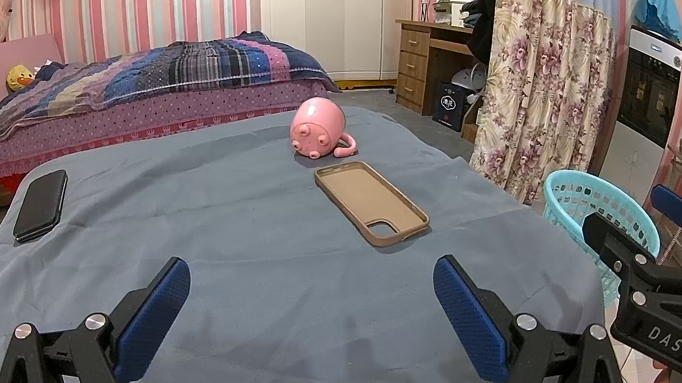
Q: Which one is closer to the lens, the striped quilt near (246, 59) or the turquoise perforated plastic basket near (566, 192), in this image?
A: the turquoise perforated plastic basket
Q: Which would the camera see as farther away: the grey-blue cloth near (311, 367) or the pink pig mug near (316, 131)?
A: the pink pig mug
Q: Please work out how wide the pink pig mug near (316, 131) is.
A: 0.082 m
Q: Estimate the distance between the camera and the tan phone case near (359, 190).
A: 0.358 m
